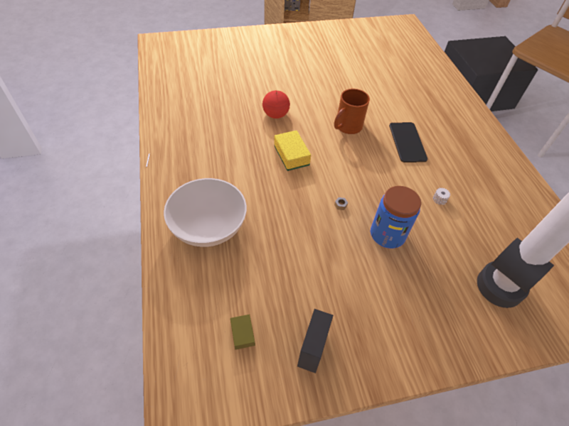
Q: Can you tell how far the nut at (341, 206) is from the camera? [centimeters]
A: 93.3 cm
Q: Is the gear at (441, 196) less than 60 cm away from where the picture was taken? (yes/no)
A: no
Q: Which has the larger depth value, the surface at (411, 407) or the box at (314, 341)?
A: the surface at (411, 407)
